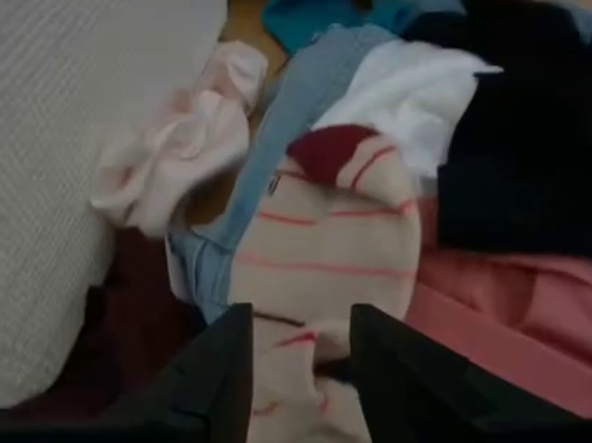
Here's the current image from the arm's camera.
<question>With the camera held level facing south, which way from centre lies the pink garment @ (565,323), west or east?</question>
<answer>West</answer>
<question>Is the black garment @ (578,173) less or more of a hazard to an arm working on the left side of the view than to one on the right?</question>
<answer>Less</answer>
